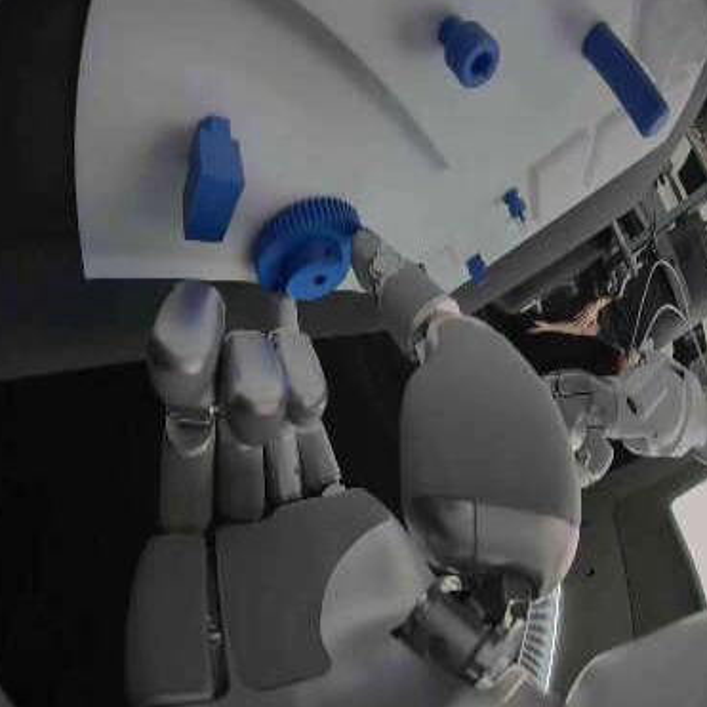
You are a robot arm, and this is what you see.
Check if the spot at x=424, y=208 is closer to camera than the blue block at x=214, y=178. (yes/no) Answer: no
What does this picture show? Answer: It shows a grey robot hand at the edge of a white surface with several blue parts on it.
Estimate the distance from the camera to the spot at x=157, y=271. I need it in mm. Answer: 100 millimetres
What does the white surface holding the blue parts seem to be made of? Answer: It seems to be made of smooth plastic.
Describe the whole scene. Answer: A grey robot hand with jointed fingers reaches up to a white surface where several blue parts are lying, and its thumb is next to a round toothed part. Another robotic hand is visible on the right, with some cluttered equipment behind it. The area around the surface is mostly dark.
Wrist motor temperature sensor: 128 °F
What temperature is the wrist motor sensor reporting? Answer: The wrist motor sensor is reporting 128 °F.
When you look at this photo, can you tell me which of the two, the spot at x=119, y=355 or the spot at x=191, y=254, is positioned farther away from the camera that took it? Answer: the spot at x=119, y=355
